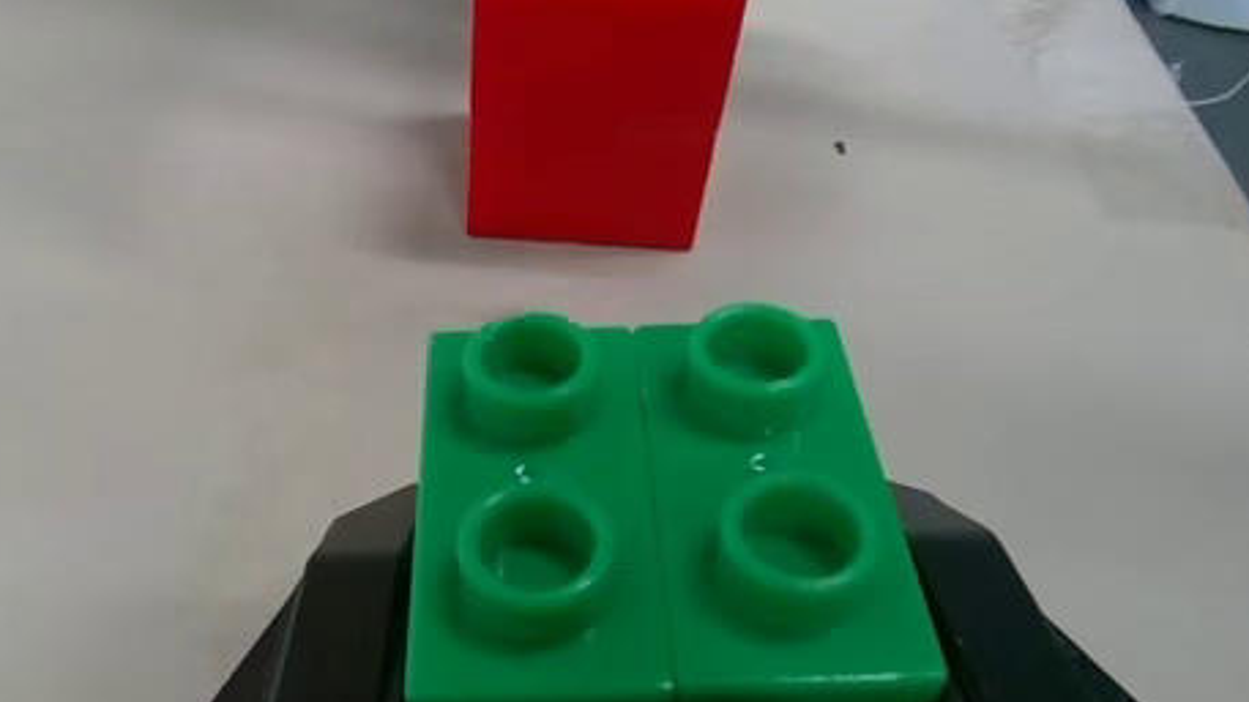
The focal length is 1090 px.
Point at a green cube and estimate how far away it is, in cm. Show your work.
Location: (665, 588)
Edges: (408, 629), (924, 606)
Size in pixels = sqrt((924 - 408)**2 + (629 - 606)**2) = 517 px
Physical size ~ 3.3 cm
Distance = focal length * physical size / size in pixels = 1090 * 3.3 / 517 = 7.0 cm
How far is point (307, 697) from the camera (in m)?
0.068
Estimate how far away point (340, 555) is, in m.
0.082
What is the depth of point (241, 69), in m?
0.163
